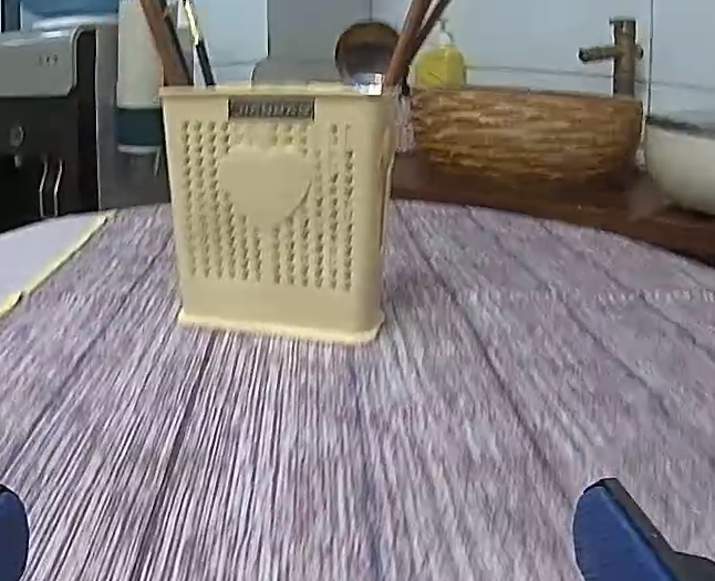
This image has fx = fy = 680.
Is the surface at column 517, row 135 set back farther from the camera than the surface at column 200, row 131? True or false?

true

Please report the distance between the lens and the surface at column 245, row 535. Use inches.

9.5 inches, roughly.

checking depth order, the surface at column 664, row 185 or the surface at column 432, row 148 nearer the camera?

I'd say the surface at column 664, row 185.

